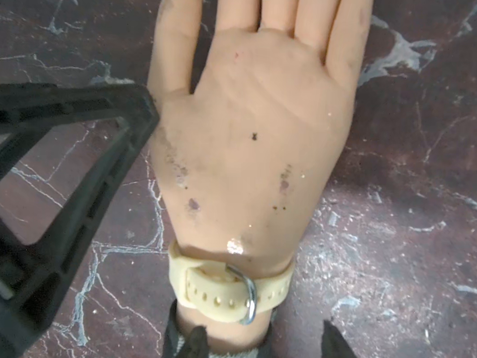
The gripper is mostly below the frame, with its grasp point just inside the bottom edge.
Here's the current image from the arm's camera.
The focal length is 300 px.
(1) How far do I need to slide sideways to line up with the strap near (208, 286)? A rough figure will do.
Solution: Around 1 inch to the left.
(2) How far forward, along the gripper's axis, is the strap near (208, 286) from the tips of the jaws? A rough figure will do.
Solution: About 1 inch.
